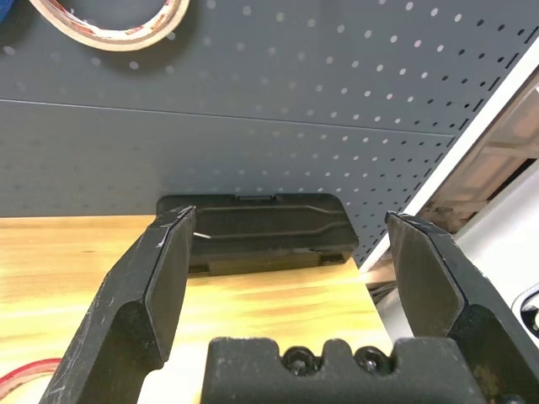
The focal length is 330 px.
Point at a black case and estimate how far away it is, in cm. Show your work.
Pixel: (281, 231)
Endpoints: (257, 196), (258, 271)
Span in pixels = √((258 − 257)² + (271 − 196)²) = 75 px
Physical span ≈ 8.1 cm
Distance from the camera = focal length × physical span ÷ span in pixels = 330 × 8.1 ÷ 75 = 35.6 cm
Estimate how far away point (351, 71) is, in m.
0.287
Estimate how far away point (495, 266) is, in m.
0.538
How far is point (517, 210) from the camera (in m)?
0.521
